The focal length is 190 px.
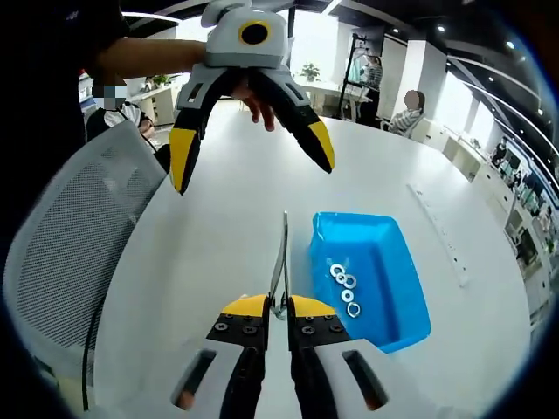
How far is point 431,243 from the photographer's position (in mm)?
263

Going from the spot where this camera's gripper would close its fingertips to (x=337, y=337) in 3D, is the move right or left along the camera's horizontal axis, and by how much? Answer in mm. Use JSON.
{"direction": "right", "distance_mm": 19}

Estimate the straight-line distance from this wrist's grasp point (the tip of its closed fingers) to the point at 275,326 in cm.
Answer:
7.4

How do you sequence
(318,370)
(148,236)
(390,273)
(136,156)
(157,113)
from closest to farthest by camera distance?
1. (318,370)
2. (390,273)
3. (148,236)
4. (136,156)
5. (157,113)

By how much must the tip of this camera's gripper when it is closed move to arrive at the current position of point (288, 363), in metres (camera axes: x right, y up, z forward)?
(0.004, -0.090, 0.015)

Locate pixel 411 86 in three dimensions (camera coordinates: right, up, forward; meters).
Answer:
(2.725, 2.637, 2.409)

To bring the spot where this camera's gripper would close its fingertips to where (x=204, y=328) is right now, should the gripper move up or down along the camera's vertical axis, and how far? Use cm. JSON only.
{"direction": "down", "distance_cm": 6.1}

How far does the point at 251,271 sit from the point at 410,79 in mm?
4535

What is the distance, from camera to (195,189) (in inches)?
12.13

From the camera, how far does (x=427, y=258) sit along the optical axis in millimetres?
239

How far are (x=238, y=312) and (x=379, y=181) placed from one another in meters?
0.41

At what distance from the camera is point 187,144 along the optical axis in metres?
0.11

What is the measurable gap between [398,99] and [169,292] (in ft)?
15.34

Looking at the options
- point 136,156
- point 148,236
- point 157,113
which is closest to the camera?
point 148,236

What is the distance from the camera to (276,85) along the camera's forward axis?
0.499 feet

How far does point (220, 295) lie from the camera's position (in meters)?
0.19

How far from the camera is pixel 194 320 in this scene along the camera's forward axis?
161mm

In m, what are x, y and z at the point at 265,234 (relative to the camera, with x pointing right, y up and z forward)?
(-0.021, -0.029, 0.255)

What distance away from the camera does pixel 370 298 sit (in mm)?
193

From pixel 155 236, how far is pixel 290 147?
0.36 m

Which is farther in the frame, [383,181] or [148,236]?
[383,181]

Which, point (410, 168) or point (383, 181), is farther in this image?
point (410, 168)

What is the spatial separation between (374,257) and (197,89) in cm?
28.9

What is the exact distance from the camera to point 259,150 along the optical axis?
424mm

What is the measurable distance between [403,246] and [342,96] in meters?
1.90

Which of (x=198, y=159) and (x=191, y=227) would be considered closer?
(x=191, y=227)

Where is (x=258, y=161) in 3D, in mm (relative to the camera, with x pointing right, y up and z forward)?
(-47, 114, 388)
